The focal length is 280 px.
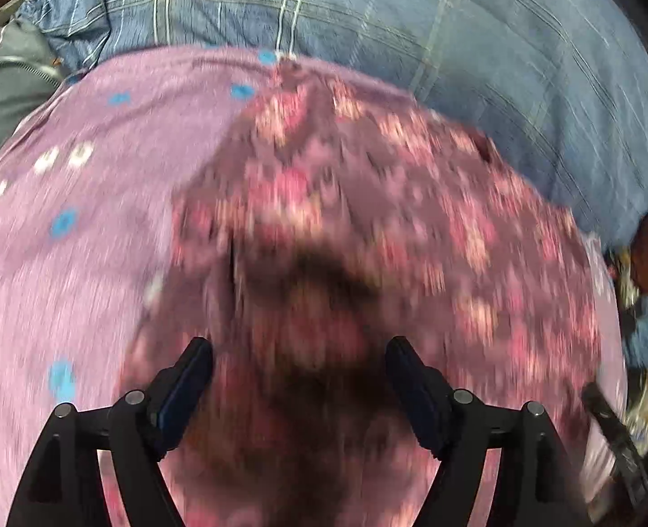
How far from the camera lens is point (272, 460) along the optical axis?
91mm

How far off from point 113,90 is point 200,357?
23.4 centimetres

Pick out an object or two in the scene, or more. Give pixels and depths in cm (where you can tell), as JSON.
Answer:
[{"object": "blue plaid pillow", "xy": [469, 52]}, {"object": "floral garment", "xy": [357, 223]}, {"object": "lilac sheet", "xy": [87, 188], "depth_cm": 11.6}]

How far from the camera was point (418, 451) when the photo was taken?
10.4cm

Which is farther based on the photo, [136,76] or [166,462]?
[136,76]

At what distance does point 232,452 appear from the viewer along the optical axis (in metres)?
0.088

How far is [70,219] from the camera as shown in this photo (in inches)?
4.15

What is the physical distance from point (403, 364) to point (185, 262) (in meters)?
0.104

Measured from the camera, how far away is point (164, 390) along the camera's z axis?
0.068 m

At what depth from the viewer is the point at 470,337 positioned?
5.13 inches

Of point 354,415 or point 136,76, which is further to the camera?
point 136,76

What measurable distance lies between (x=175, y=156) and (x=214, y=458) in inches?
6.37

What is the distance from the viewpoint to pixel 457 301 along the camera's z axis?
137mm

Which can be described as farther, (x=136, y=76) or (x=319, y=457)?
(x=136, y=76)

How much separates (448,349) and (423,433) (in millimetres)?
61

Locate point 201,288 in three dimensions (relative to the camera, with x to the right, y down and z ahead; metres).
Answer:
(-0.054, 0.011, 0.114)

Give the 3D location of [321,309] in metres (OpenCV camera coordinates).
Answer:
(-0.001, 0.020, 0.121)

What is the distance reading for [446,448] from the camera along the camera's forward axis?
0.195ft
